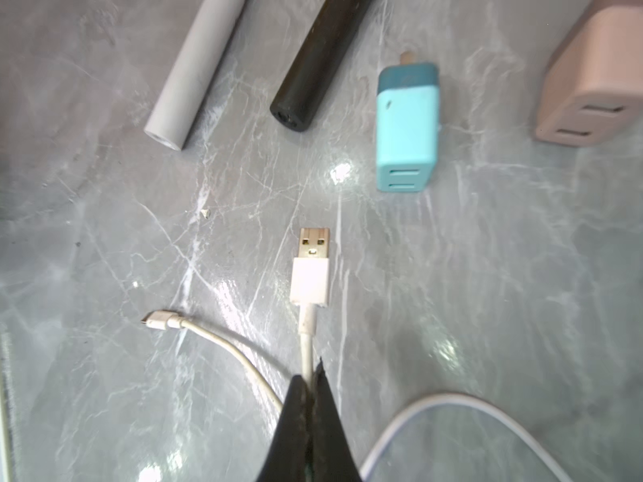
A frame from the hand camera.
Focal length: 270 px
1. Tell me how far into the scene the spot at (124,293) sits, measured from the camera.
0.184 m
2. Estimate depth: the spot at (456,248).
0.144 m
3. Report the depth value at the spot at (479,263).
0.141 m
